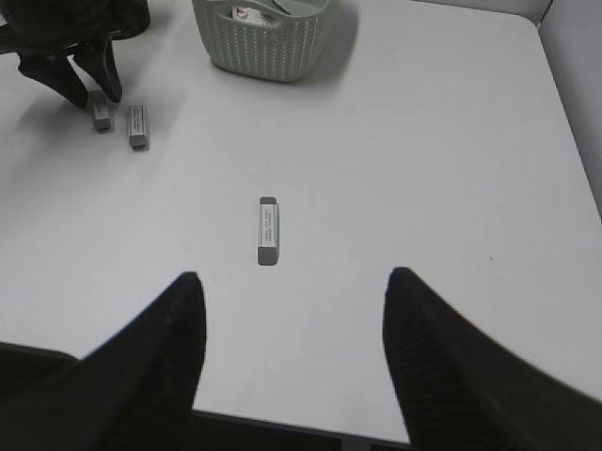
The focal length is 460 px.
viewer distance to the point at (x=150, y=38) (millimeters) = 557
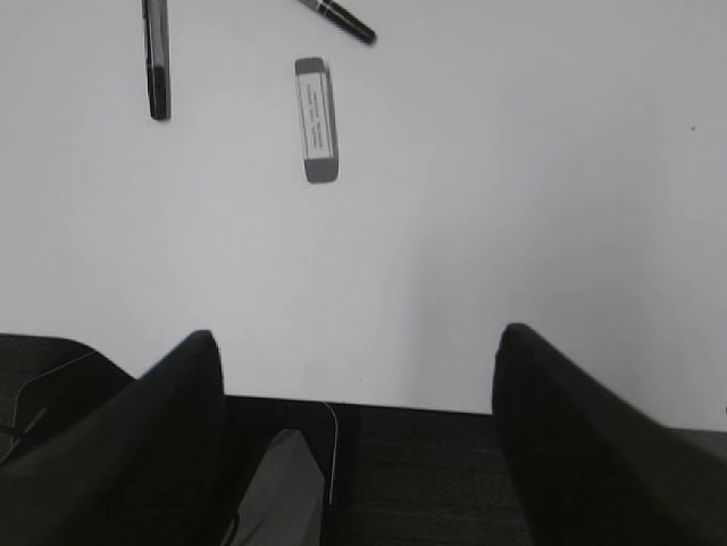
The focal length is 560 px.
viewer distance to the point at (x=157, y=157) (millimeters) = 303
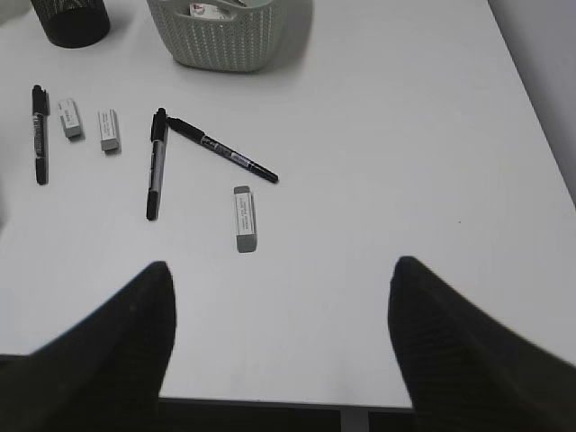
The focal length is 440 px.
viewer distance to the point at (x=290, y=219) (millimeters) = 404
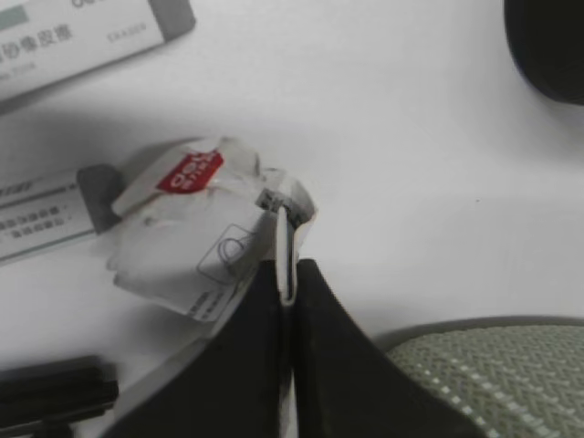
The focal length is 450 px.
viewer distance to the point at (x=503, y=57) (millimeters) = 145
